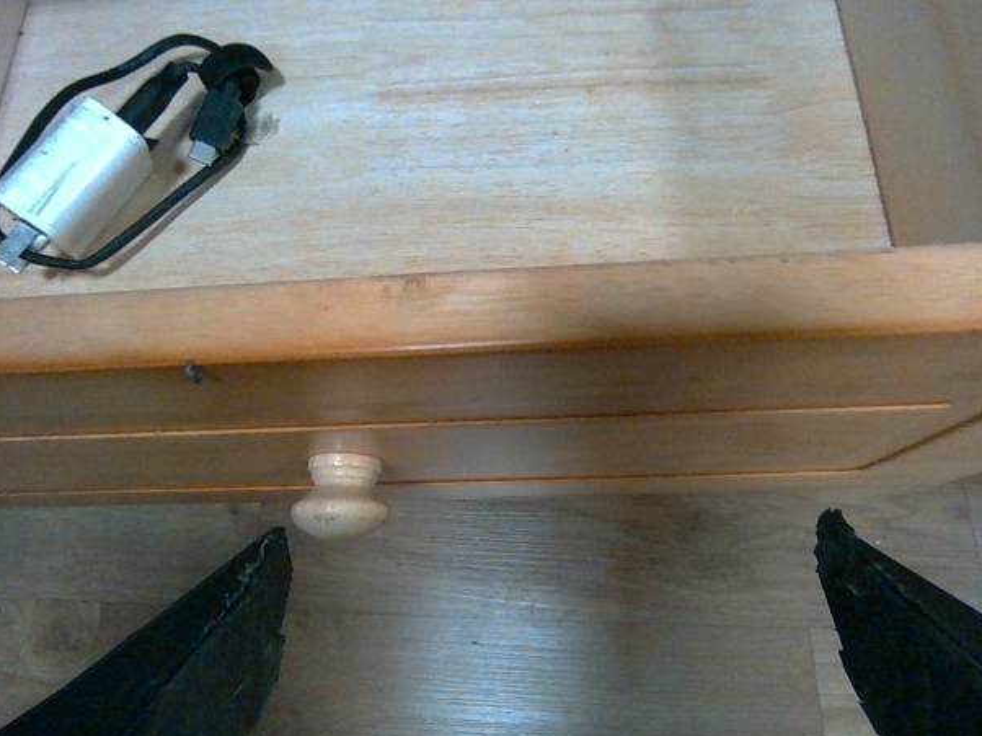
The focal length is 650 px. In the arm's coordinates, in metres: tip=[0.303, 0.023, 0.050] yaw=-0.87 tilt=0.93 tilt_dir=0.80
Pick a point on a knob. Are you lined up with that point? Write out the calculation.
Knob: at (338, 509)
Spot straight below the gripper: (567, 645)
Offset right in the picture ≈ -0.050 m
Offset up in the picture ≈ 0.018 m
Picture right, in the arm's axes = (cos(yaw), sin(yaw)) = (cos(-0.87), sin(-0.87)) = (0.645, -0.764)
Picture up, in the arm's axes = (-sin(yaw), cos(yaw)) = (0.764, 0.645)
Move = offset right × picture right + offset up × picture up = -0.050 × (0.645, -0.764) + 0.018 × (0.764, 0.645) = (-0.018, 0.050) m
Goal = tip + move = (0.303, 0.023) + (-0.018, 0.050) = (0.285, 0.073) m
Length of the move = √((-0.018)² + 0.050²) = 0.053 m
Lined up (within 0.02 m)? 0.053 ≥ 0.02, so no
